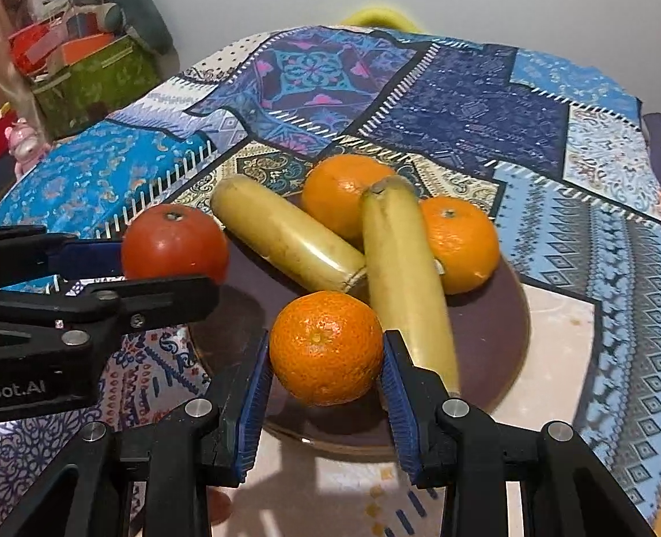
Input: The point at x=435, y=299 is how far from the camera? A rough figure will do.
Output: Somewhere near 147 mm.
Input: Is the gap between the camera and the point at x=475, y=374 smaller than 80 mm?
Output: Nope
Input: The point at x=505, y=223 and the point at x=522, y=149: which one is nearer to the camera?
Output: Should be the point at x=505, y=223.
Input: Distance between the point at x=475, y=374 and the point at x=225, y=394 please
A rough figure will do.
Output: My estimate is 127 mm.
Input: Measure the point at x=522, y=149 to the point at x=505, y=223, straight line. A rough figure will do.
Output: Approximately 112 mm.
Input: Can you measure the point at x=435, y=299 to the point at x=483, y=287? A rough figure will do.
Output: Just about 78 mm.
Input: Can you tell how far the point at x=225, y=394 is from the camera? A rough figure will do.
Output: 87 mm.
